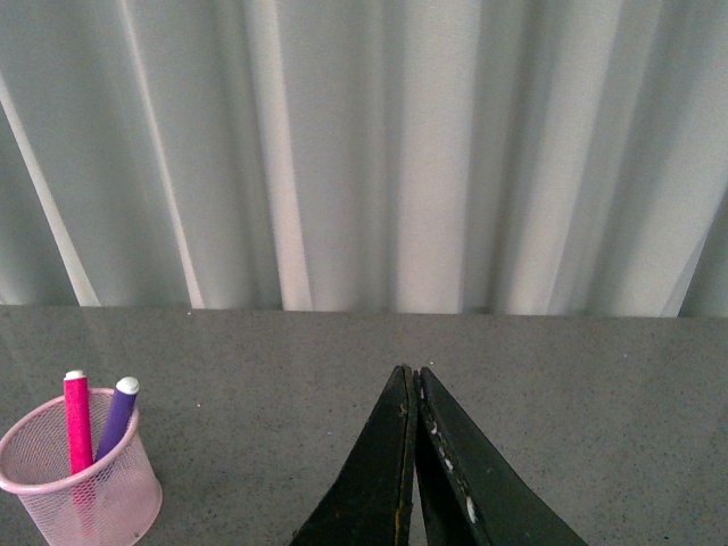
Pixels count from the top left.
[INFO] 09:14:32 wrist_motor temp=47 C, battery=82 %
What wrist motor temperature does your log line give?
The log gives a wrist motor temperature of 47 C.
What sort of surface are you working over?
A flat, dark grey surface
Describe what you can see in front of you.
A pink mesh cup holding a bright pink marker-like stick and a purple one, both with white tips, stands at the left on a dark grey surface. Pale grey curtains hang across the background. The dark, pointed fingers of my gripper reach in from the bottom, close together.
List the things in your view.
Mesh cup, two marker-like sticks, curtains, gripper fingers
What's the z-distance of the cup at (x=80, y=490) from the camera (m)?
0.286 m
